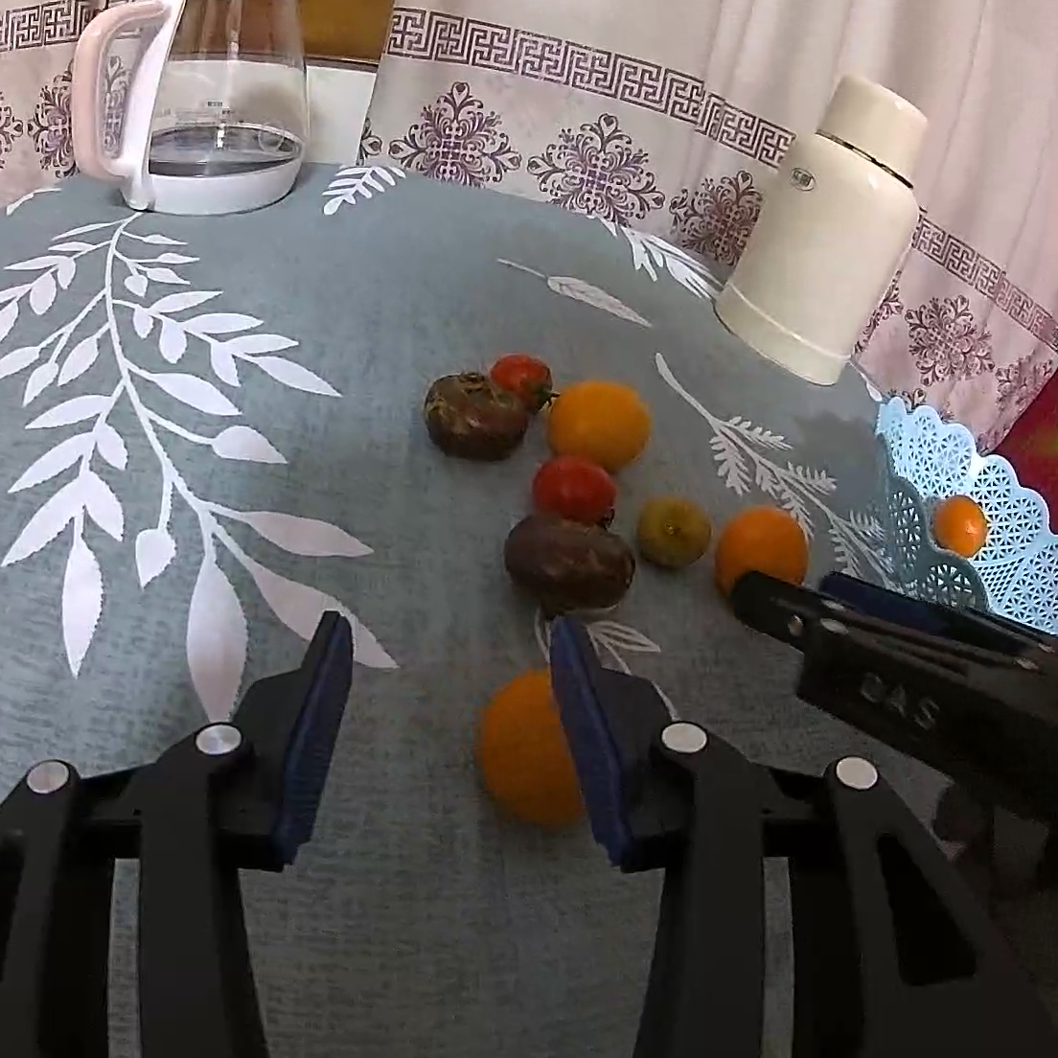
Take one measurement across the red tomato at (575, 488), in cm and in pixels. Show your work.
True span ~ 3.1 cm
Edge pixels: (533, 477), (616, 500)
Span in the image = sqrt((616 - 533)**2 + (500 - 477)**2) = 86 px
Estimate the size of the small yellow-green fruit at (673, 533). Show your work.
True span ~ 2.8 cm
Edge pixels: (673, 496), (673, 571)
Span in the image = 571 - 496 = 75 px
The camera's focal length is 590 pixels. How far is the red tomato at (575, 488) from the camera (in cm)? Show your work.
Distance from the camera = focal length * true span / span in the image = 590 * 3.1 / 86 = 21.3 cm
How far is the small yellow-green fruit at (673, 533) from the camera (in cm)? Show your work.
Distance from the camera = focal length * true span / span in the image = 590 * 2.8 / 75 = 22.0 cm
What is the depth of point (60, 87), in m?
0.406
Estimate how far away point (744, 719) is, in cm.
16.4
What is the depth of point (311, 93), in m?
0.523
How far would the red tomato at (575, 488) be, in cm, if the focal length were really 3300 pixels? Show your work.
Distance from the camera = focal length * true span / span in the image = 3300 * 3.1 / 86 = 119.0 cm
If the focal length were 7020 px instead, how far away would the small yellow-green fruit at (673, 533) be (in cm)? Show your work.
Distance from the camera = focal length * true span / span in the image = 7020 * 2.8 / 75 = 262.1 cm
